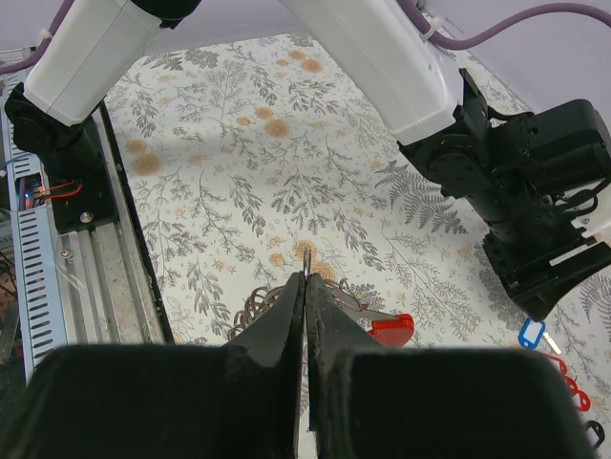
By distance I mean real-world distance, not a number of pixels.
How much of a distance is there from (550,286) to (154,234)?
1.476ft

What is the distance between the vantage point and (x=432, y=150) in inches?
11.73

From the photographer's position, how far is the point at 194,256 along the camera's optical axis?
1.497 ft

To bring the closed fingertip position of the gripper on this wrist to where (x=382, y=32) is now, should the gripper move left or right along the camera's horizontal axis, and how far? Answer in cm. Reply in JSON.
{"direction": "right", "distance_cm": 4.8}

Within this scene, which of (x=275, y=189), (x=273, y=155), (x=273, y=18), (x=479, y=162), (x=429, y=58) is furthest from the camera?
(x=273, y=18)

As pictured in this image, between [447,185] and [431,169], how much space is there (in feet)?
0.08

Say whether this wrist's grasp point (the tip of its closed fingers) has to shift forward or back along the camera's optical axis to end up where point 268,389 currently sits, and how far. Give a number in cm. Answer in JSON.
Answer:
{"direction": "back", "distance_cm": 10.2}

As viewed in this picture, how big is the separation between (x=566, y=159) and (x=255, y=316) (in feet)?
1.09

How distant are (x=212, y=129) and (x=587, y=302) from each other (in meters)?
0.58

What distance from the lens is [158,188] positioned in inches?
19.83

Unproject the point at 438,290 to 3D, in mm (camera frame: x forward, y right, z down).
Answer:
(468, 163, 71)

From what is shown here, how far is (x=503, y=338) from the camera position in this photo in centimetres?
44.3

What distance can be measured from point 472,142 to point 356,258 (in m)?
0.23

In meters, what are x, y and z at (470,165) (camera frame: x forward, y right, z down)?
(0.295, 0.128, -0.054)

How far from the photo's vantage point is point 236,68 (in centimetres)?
65.7

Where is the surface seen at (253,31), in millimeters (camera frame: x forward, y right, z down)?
(767, -115, -419)

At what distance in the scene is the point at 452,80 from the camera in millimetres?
271

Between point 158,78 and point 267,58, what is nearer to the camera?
point 158,78

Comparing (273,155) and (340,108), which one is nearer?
(273,155)

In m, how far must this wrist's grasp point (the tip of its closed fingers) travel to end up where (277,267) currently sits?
0.32

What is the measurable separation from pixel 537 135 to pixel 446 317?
0.24 meters

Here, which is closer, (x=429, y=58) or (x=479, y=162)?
(x=429, y=58)

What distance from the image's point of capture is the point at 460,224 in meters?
0.53

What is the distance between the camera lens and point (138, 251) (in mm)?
454

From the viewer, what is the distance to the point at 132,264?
442mm

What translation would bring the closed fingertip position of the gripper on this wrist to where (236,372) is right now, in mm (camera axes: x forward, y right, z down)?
(-116, -6, -6)

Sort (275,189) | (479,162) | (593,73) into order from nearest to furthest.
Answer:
(479,162) → (275,189) → (593,73)
